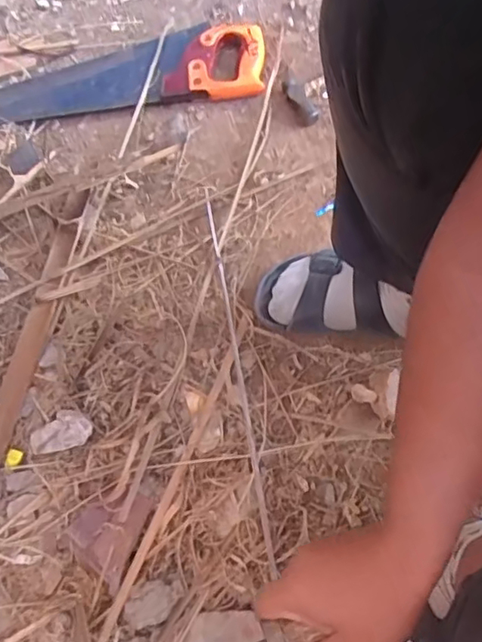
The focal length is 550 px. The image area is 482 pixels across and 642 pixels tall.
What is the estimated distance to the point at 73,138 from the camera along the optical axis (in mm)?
818

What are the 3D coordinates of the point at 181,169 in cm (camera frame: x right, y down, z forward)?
(-8.4, -21.4, 77.4)

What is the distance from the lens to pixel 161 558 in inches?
23.51

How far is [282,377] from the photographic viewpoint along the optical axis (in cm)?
67.1

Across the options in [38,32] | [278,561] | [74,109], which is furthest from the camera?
[38,32]

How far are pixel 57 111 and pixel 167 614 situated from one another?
69.1 cm

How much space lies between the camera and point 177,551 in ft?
1.923

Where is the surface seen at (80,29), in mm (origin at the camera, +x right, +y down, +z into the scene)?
(-265, -479, 901)

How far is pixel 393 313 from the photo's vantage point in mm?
623

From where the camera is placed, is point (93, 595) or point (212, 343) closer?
point (93, 595)

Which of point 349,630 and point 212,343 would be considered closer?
point 349,630

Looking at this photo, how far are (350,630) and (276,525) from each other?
0.230 meters

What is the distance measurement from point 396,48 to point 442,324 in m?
0.171

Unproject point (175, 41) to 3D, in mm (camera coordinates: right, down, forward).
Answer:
(-103, -434, 854)

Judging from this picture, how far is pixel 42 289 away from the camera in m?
0.670

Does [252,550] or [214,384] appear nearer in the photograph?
[252,550]

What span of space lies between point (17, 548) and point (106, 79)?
2.159ft

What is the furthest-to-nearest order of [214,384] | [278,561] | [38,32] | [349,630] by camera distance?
[38,32]
[214,384]
[278,561]
[349,630]

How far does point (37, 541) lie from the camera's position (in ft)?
1.856

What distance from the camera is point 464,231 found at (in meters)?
0.308

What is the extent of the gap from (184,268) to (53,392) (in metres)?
0.225

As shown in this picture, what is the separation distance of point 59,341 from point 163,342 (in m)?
0.125

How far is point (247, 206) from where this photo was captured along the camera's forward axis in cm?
75.1
